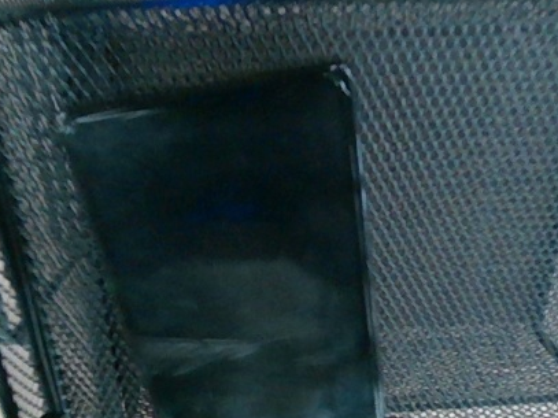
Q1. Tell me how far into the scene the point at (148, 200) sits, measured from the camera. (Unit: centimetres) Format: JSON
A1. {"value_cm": 13.7}

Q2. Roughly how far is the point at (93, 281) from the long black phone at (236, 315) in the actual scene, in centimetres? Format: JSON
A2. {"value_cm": 7.7}

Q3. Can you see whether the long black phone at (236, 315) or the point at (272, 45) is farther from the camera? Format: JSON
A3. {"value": "point at (272, 45)"}

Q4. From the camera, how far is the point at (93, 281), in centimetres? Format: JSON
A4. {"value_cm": 20.1}

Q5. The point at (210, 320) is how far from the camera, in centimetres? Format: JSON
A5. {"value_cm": 15.2}

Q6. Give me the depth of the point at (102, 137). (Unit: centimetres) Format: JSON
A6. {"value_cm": 13.1}

